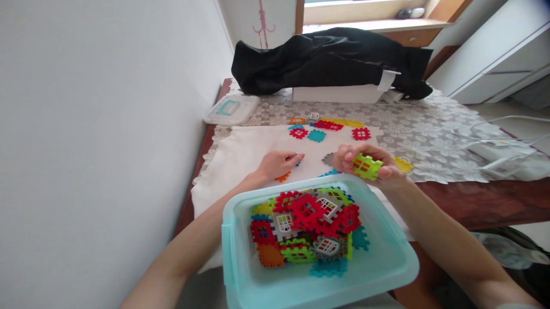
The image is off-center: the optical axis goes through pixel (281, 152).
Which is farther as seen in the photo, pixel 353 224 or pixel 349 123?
pixel 349 123

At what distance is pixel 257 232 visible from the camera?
0.875 feet

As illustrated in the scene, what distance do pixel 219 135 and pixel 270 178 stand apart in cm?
30.4

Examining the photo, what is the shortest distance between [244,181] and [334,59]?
0.536 metres

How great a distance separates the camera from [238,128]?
1.516 ft

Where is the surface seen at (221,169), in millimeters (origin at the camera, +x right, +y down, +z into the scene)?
(-169, 65, 382)

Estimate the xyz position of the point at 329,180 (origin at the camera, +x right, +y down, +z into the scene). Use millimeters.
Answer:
(81, 65, 234)

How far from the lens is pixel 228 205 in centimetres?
21.4

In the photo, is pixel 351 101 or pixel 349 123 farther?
pixel 351 101

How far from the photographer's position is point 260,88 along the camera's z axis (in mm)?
568

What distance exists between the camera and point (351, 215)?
0.758ft

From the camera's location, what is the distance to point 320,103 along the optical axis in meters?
0.582

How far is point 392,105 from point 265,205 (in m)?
0.685

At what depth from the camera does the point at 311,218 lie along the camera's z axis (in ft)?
0.714

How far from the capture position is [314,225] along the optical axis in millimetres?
220

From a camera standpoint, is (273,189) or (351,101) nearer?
(273,189)

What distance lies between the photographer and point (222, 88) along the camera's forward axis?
71.8 cm

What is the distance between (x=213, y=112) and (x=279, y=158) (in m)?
0.434

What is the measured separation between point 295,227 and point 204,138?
0.461 metres

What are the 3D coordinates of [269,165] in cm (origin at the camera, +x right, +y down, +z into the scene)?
(-2.9, 4.3, 32.8)

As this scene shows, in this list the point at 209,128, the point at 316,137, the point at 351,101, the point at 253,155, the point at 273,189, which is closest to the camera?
the point at 273,189

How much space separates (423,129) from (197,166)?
0.766 meters

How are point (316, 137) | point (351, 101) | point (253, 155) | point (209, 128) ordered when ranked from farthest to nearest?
1. point (351, 101)
2. point (209, 128)
3. point (316, 137)
4. point (253, 155)
